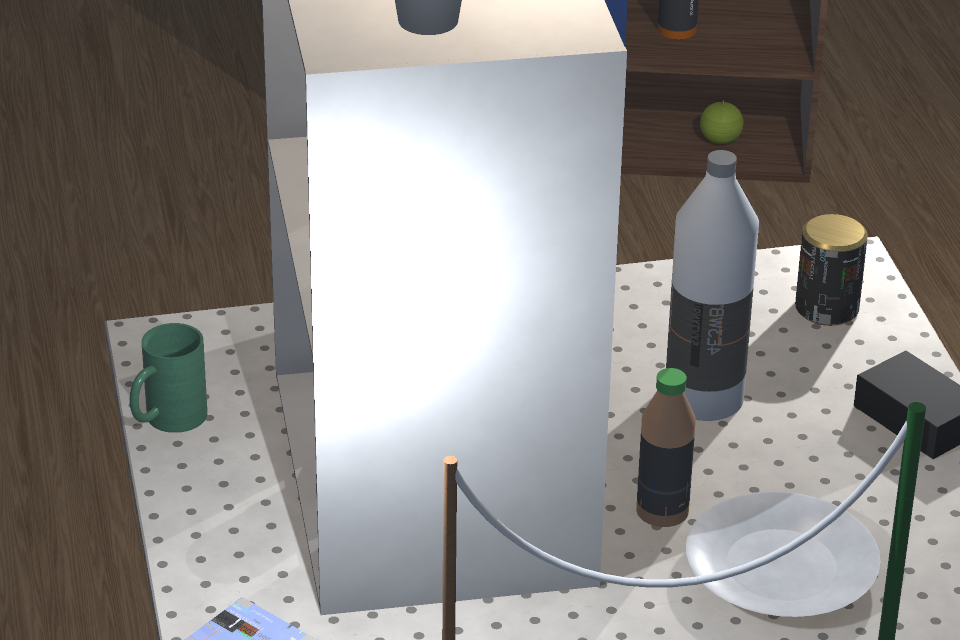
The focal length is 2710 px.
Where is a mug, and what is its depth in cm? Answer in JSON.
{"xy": [172, 379], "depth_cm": 289.7}
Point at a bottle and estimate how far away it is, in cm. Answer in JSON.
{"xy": [666, 453], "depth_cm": 276.3}
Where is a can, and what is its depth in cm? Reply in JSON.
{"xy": [831, 269], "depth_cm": 307.0}
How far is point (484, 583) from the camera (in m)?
2.712
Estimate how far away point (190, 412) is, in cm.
292.9
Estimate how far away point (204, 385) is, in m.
2.935
